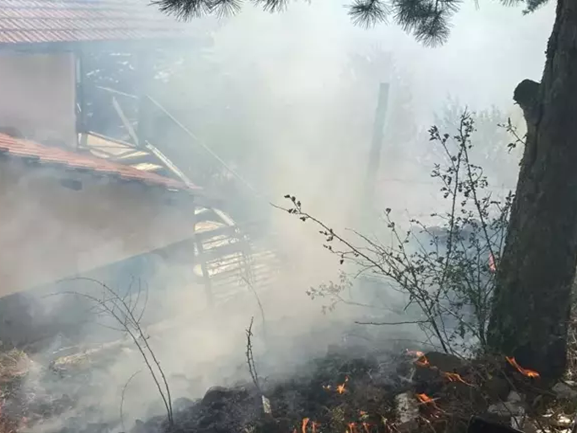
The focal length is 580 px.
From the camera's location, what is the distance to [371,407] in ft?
13.2

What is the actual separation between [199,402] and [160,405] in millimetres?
923

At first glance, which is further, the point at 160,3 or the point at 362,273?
the point at 362,273

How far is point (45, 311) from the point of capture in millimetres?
9737

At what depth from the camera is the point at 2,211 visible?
338 inches

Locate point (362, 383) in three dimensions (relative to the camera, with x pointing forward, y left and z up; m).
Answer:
(4.58, -0.59, -1.33)

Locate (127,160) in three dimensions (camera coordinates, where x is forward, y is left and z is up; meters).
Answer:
(12.64, 3.50, 1.21)

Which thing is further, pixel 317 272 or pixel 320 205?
pixel 320 205

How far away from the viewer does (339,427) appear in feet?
12.9

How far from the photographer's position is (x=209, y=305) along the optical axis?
11.2m

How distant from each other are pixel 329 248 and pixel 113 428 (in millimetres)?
2980

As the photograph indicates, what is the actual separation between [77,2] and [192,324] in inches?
293

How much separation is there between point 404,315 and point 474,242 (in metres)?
2.33

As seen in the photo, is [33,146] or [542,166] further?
[33,146]

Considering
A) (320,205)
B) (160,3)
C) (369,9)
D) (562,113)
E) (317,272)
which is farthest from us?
(320,205)

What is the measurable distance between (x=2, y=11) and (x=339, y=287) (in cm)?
772

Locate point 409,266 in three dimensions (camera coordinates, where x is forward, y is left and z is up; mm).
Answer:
(4209, -889, -364)

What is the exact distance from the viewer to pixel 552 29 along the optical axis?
12.1ft

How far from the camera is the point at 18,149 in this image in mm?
8379

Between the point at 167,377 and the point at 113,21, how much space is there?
8418mm

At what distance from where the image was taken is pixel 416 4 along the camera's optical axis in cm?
533

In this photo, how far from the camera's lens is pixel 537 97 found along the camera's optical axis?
3.74 m

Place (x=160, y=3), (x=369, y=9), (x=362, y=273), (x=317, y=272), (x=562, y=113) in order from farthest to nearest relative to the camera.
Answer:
(x=317, y=272) → (x=362, y=273) → (x=369, y=9) → (x=160, y=3) → (x=562, y=113)
